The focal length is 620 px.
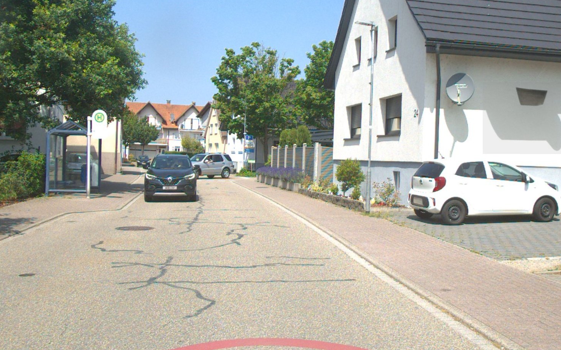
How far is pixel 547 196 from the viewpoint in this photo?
48.4ft

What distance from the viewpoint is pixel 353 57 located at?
23.6 metres

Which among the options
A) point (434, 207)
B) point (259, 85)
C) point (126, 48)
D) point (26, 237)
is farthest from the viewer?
point (259, 85)

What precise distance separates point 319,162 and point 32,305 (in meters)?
20.7

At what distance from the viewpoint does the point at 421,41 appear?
17410 mm

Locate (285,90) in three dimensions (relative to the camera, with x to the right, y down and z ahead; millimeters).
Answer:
(436, -6737, 51144)

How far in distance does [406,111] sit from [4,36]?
1394 centimetres

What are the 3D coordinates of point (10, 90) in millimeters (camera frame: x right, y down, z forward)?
(-9733, -2922, 22132)

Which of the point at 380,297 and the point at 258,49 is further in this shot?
the point at 258,49

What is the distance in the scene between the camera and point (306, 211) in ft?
56.4

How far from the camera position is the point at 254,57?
49848 mm

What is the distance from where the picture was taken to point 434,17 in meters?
17.0

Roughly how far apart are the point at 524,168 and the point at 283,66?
38066mm

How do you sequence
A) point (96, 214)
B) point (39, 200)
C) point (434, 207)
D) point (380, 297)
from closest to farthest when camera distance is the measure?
point (380, 297) → point (434, 207) → point (96, 214) → point (39, 200)

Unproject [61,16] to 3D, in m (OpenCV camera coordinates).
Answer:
(-8.15, -5.64, 22.79)

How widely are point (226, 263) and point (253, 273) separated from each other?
774 millimetres

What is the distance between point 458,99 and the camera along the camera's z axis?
57.3 feet

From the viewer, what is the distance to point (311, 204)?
19298 mm

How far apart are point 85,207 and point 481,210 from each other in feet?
35.1

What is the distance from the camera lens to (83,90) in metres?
23.7

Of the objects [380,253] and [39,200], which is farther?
[39,200]

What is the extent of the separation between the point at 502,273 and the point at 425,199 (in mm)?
6388

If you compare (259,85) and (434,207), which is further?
(259,85)
